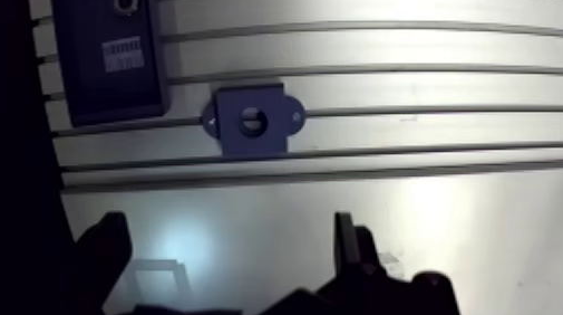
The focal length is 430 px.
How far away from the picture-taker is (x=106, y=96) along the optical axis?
48.5 cm

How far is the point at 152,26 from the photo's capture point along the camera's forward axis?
45.5 centimetres

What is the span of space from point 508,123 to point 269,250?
0.350 m

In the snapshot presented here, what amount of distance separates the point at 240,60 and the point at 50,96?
0.852 feet

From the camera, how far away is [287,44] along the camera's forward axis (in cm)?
46.4

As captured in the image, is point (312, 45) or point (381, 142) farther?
point (381, 142)

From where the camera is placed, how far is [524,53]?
0.449 metres

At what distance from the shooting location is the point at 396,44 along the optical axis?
45.8 centimetres

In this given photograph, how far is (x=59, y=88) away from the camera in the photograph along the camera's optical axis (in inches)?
19.33

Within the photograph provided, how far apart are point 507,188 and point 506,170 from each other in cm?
2.5

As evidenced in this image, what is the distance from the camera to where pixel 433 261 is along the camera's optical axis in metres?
0.542

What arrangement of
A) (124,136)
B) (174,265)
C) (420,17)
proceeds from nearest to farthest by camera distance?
(420,17), (124,136), (174,265)

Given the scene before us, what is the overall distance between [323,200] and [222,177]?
128 millimetres

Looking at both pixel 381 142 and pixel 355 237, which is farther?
pixel 381 142

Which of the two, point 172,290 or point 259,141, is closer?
point 259,141

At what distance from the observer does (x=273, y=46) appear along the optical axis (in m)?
0.466

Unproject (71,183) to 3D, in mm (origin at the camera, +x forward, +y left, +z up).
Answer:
(538, 289, -34)

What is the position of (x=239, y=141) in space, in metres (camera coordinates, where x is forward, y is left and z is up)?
(0.481, 0.048, 0.018)

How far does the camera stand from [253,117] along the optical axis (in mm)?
499

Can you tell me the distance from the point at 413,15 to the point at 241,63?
0.201m

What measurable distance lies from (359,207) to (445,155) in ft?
0.411

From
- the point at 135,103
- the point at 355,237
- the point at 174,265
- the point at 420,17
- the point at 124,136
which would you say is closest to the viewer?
the point at 355,237

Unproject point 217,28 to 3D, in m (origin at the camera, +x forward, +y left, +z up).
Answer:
(0.460, 0.072, 0.144)
